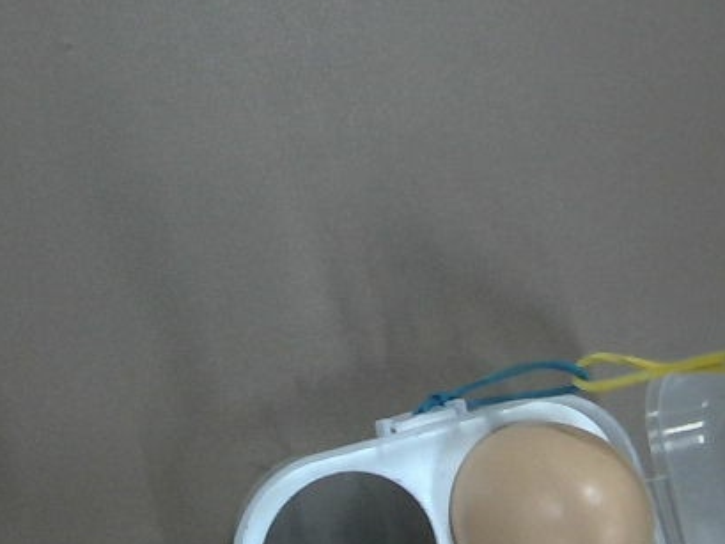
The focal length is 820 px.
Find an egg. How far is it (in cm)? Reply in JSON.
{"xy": [552, 512], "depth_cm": 17.9}
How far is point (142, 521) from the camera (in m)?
0.210
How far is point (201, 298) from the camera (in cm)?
22.3
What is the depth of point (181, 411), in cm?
21.7
